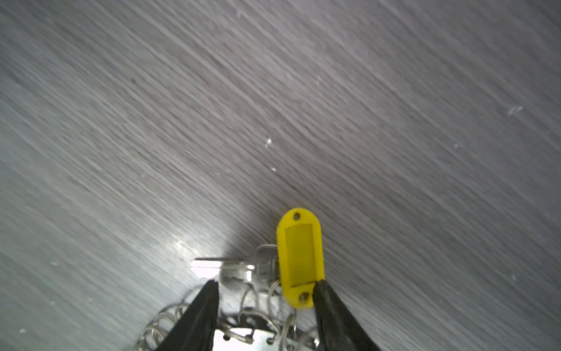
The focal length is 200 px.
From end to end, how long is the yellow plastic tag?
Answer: 48 millimeters
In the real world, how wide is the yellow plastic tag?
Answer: 22 millimeters
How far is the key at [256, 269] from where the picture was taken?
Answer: 103 millimeters
